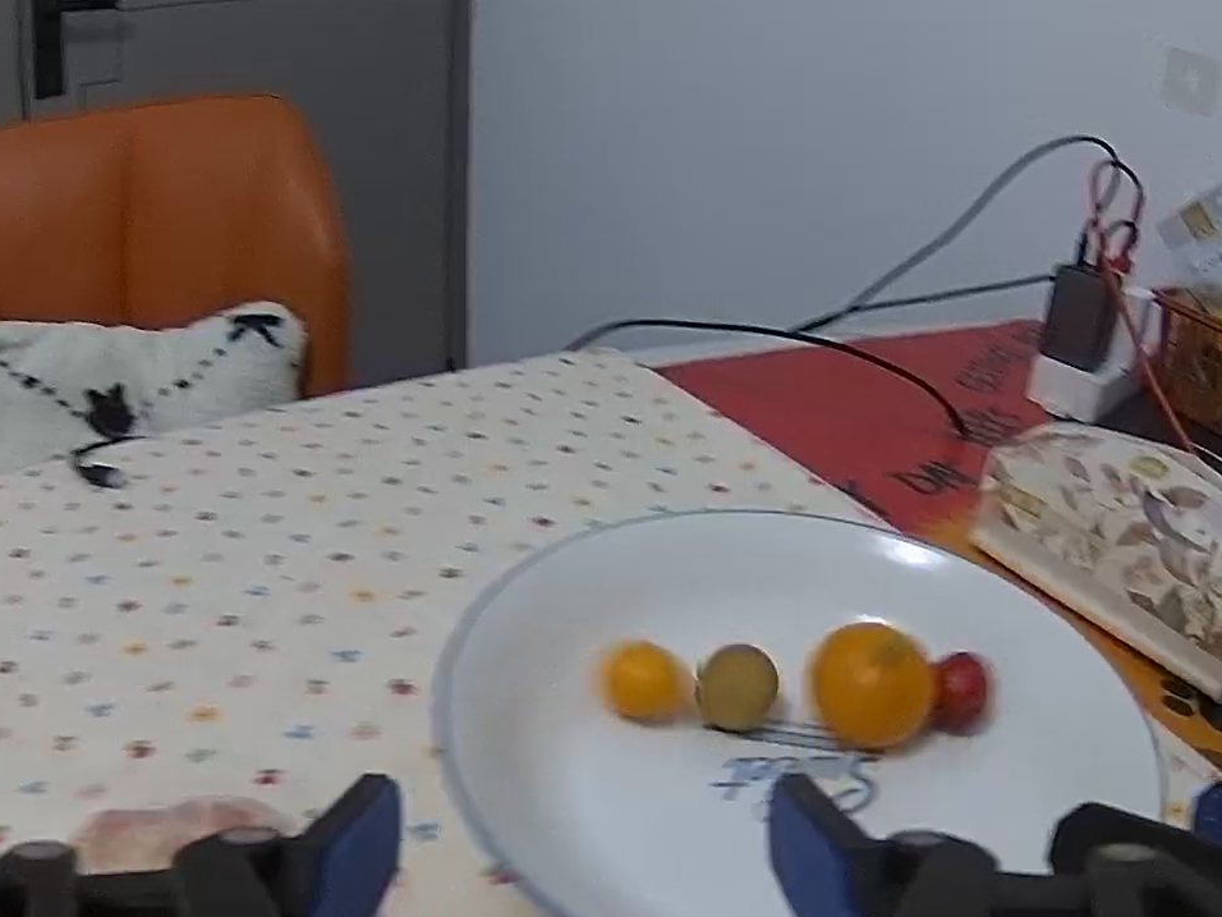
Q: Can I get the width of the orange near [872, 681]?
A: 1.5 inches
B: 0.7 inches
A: A
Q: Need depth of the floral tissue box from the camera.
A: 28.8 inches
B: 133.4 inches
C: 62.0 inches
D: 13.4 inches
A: D
